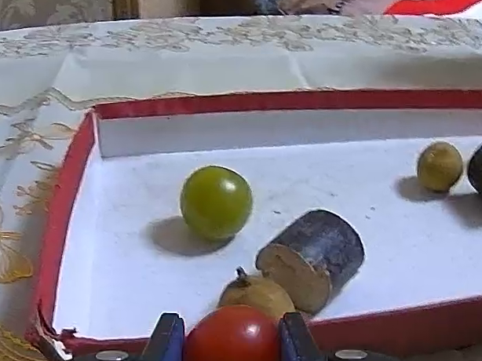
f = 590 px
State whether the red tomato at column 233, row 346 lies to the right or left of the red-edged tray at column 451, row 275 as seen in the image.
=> Left.
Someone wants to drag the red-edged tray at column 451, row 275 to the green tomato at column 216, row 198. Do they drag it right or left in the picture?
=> Left.
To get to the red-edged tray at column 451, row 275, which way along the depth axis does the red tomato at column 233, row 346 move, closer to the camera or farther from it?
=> Farther.
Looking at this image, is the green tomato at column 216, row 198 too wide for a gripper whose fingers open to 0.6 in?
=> Yes.
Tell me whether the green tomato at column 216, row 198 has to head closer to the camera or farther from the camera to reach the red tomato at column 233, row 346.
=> Closer.
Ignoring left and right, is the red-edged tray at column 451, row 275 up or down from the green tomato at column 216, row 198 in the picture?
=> Down.
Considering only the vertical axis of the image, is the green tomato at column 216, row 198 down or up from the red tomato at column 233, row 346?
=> Up.
